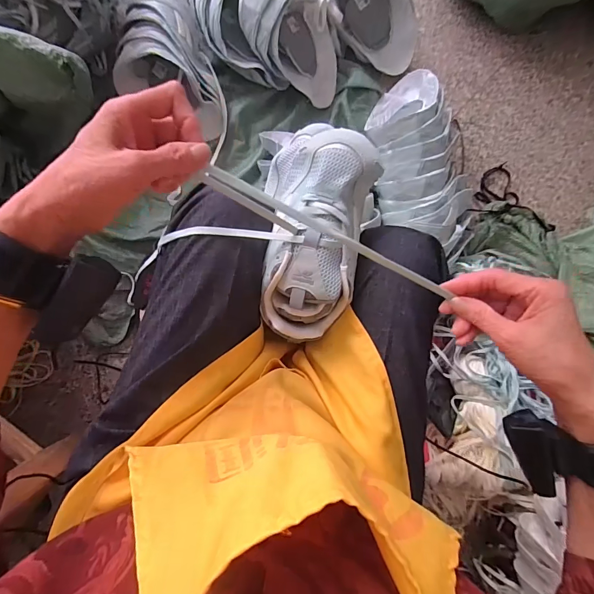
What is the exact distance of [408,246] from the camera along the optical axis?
1.387 ft

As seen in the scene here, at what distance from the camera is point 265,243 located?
1.359 ft

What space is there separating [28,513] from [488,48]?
133.4cm

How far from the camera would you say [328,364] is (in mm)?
421

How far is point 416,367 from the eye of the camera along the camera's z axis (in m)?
0.41

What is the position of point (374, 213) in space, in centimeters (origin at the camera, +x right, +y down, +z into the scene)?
(16.1, -17.5, 76.7)

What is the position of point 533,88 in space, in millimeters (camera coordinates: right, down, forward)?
(614, -540, 966)

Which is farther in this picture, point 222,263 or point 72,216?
point 222,263

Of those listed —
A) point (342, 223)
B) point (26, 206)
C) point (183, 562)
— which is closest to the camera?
point (183, 562)

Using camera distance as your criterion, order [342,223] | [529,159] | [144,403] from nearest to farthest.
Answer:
[144,403], [342,223], [529,159]

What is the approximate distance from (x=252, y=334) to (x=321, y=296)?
0.10m

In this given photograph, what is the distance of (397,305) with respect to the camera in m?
0.41

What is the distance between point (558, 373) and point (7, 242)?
0.41 metres

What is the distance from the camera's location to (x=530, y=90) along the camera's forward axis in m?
0.96

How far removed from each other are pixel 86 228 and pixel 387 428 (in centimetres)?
32.4

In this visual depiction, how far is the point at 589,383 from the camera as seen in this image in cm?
28.7

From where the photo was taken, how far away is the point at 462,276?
34.9cm

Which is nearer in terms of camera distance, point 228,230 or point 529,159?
point 228,230

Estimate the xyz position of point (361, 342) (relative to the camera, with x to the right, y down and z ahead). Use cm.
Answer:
(7.1, 5.1, 40.9)

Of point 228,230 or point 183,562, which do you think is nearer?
point 183,562

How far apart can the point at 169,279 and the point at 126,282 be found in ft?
1.51

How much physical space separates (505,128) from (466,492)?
87.6 cm

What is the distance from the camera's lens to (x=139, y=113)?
0.26 meters
